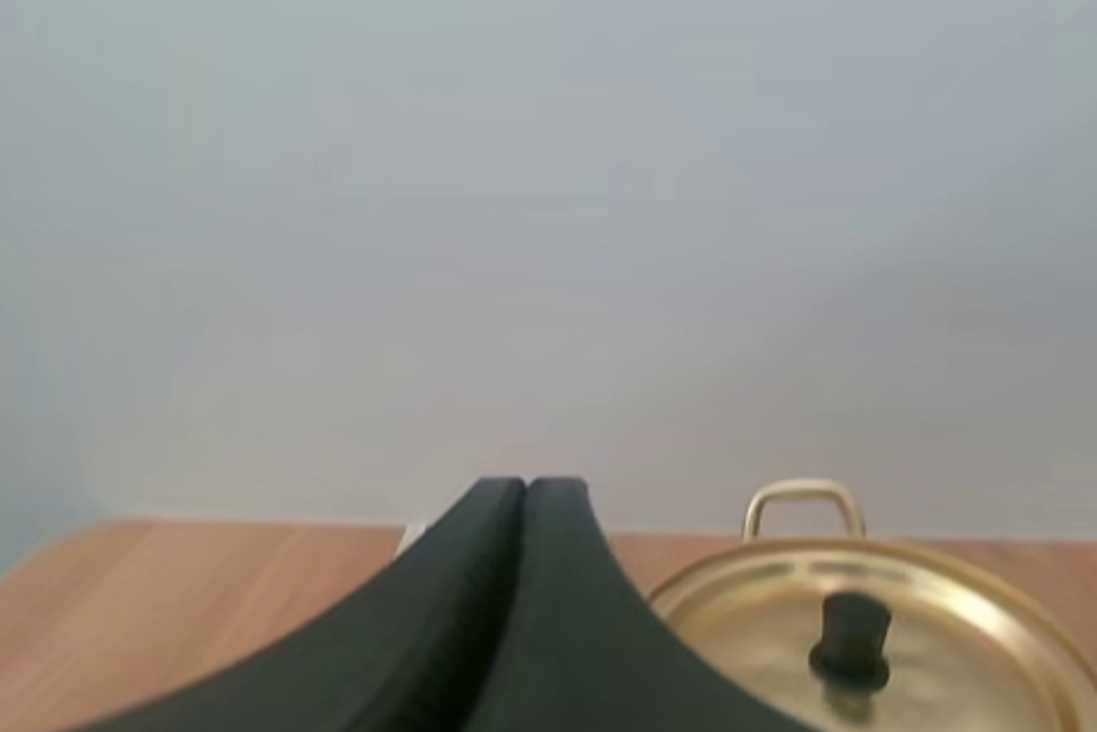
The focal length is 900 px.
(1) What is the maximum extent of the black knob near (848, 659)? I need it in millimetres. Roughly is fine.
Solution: About 31 mm
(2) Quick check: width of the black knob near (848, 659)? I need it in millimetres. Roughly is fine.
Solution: About 20 mm
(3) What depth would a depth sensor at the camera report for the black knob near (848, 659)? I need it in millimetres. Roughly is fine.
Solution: About 301 mm
